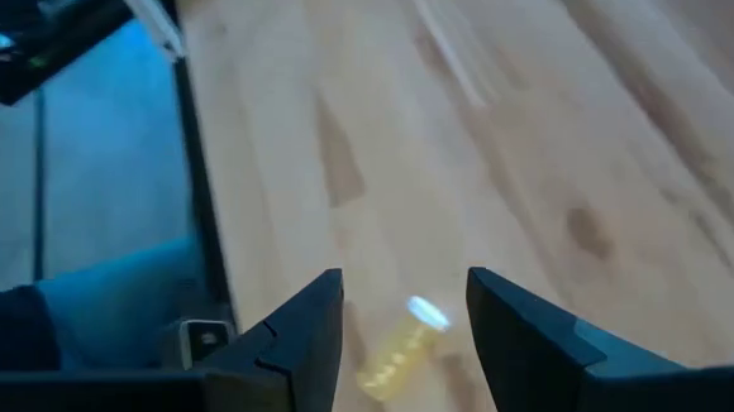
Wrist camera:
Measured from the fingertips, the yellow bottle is 16.8 centimeters away.
